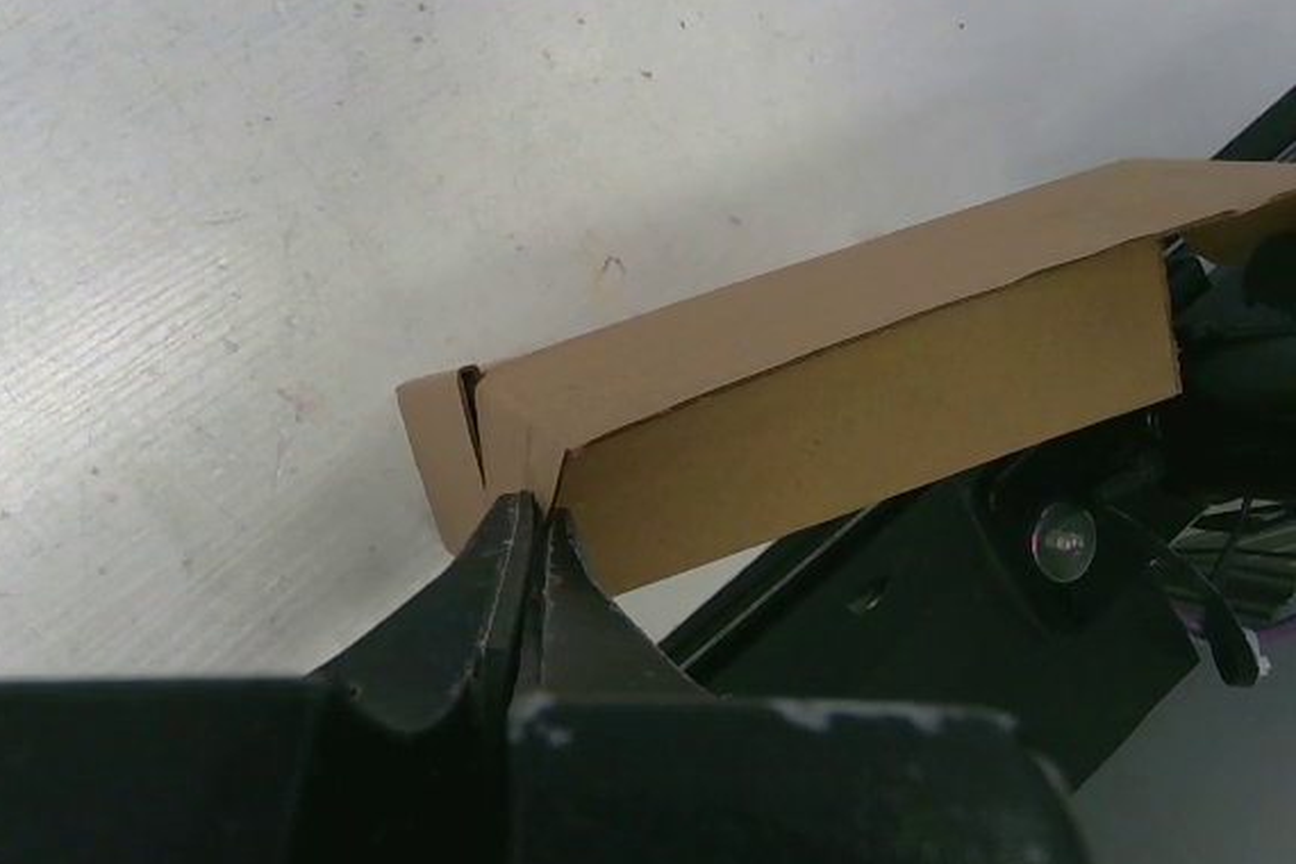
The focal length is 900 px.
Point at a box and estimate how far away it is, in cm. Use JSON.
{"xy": [746, 412], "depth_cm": 18.4}
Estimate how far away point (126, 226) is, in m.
0.23
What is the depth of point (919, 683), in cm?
31.2
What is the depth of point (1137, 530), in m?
0.32
